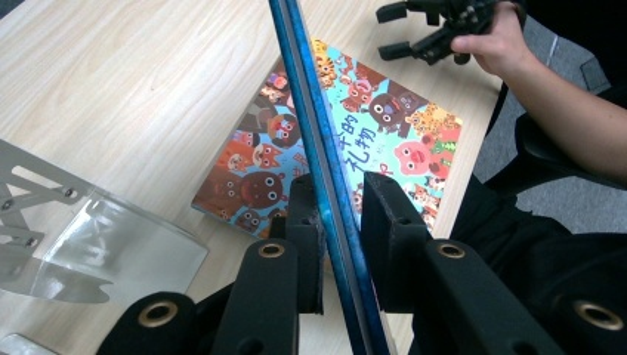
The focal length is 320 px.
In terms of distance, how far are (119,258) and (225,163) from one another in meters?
0.145

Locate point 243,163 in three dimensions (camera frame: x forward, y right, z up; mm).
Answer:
(351, -77, 16)

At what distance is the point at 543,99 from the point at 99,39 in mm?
580

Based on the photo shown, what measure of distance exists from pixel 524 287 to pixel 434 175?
20.2 centimetres

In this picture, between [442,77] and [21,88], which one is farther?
[442,77]

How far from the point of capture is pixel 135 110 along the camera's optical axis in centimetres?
37.5

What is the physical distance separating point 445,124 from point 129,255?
41.2 centimetres

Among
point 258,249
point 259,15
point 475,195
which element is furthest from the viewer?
point 475,195

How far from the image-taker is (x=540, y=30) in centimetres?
160.5

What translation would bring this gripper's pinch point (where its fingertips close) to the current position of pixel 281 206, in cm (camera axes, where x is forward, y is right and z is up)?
(23.3, -4.4, -2.3)

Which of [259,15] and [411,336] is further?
[259,15]

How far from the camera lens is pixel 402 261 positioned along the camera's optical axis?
7.8cm

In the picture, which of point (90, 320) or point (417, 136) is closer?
point (90, 320)

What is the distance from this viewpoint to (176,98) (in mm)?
391

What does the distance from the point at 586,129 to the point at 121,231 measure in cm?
60.1

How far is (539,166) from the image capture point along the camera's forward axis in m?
0.585

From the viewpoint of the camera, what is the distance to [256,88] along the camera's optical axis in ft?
1.376

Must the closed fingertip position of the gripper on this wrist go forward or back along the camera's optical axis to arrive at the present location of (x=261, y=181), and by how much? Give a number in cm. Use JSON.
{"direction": "forward", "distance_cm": 23.6}

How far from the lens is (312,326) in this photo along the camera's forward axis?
13.93 inches

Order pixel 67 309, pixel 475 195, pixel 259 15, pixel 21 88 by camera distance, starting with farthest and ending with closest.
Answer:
pixel 475 195
pixel 259 15
pixel 21 88
pixel 67 309

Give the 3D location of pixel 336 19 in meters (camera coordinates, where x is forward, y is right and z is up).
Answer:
(0.482, 0.034, 0.238)

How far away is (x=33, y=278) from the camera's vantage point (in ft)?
0.660

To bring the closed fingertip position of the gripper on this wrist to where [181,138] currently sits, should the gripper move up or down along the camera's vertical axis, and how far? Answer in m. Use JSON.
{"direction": "up", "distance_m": 0.054}

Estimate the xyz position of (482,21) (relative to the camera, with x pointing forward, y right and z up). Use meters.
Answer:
(0.372, 0.197, 0.183)

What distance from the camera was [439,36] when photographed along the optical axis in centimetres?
39.0

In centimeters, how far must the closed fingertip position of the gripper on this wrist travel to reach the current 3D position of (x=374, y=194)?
2.2

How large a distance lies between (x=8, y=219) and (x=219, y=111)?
22.5 centimetres
